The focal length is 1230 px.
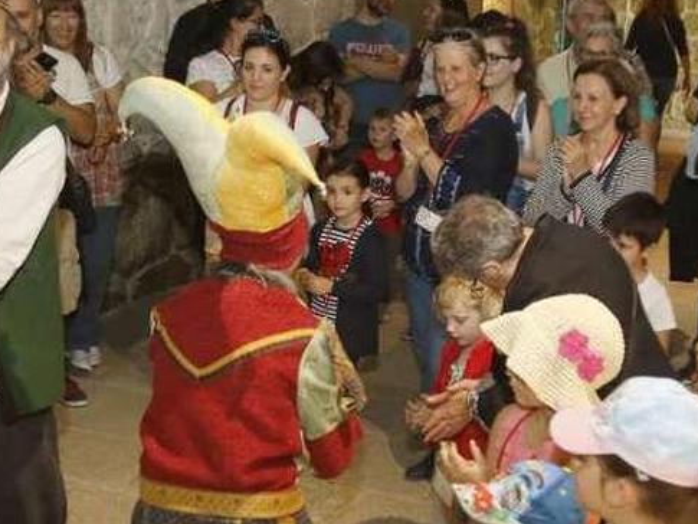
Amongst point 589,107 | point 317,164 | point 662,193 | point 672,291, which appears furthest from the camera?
point 662,193

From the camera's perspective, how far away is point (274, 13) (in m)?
7.81

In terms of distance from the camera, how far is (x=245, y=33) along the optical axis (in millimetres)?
5911

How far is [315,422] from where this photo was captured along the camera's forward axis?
2506 mm

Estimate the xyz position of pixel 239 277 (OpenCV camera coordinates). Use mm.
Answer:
(-222, 31, 2518)

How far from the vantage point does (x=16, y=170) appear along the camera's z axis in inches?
127

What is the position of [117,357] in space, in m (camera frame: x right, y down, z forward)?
(-1.11, 0.46, 5.98)

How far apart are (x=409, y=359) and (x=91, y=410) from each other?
165 cm

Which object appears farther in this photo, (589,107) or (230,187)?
(589,107)

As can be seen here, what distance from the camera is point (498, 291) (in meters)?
3.24

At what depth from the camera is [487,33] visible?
208 inches

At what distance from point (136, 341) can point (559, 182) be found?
2.67m

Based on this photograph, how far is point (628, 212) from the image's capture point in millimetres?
4063

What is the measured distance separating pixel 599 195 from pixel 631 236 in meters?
0.29

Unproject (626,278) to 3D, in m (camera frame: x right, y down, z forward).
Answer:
(0.67, 0.04, 2.92)

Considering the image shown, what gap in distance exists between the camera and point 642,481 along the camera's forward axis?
7.00ft

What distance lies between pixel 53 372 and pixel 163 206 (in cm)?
362

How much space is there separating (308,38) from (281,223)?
19.3 feet

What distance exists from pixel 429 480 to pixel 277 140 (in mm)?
2684

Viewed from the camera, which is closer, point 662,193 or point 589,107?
point 589,107

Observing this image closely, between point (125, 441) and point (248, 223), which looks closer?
point (248, 223)

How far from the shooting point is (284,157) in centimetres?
235

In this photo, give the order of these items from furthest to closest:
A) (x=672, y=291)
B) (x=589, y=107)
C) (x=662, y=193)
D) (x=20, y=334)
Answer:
(x=662, y=193)
(x=672, y=291)
(x=589, y=107)
(x=20, y=334)
